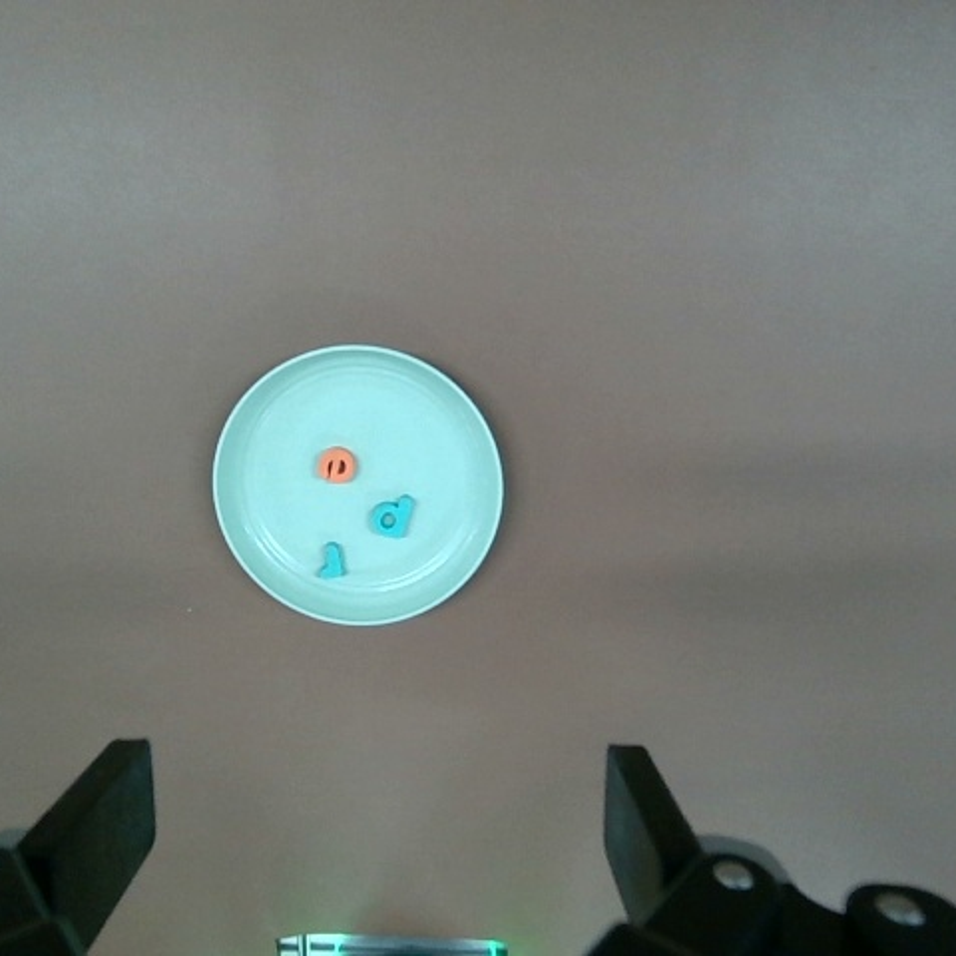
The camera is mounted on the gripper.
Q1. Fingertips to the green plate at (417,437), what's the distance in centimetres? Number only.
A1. 38.6

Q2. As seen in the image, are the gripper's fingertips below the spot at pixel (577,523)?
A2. yes

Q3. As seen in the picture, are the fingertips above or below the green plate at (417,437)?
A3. below

